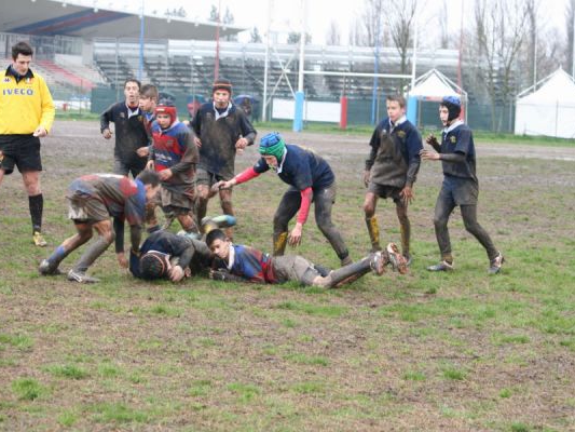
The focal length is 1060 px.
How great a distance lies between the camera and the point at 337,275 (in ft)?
32.5

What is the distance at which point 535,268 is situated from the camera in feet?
38.2

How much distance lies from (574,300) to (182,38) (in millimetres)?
71428

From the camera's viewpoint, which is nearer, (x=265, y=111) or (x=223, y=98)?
(x=223, y=98)

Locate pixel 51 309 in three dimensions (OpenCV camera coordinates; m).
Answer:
(-1.92, 0.76, 8.61)

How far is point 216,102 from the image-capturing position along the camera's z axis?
13.0m

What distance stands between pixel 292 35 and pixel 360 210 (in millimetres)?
48617

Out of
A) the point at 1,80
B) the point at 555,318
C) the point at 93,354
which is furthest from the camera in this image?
the point at 1,80

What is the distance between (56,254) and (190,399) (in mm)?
4076

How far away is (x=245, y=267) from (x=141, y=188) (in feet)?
4.36

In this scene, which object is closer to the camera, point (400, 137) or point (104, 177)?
point (104, 177)

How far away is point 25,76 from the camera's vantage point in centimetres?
1155

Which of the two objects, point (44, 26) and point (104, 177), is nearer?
point (104, 177)

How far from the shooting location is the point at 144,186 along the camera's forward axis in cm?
963

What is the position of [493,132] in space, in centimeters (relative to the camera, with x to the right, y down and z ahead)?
(1069, -434, 5465)

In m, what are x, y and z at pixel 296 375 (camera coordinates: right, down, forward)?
(0.06, 1.05, 6.95)

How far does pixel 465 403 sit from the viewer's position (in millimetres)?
6467

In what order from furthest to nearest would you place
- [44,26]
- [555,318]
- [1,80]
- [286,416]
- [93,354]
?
[44,26]
[1,80]
[555,318]
[93,354]
[286,416]

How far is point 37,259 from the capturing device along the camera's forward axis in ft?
36.1

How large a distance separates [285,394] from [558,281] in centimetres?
523

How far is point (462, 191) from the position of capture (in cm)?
1136

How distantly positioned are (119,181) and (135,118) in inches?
138

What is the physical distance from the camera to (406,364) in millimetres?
7322
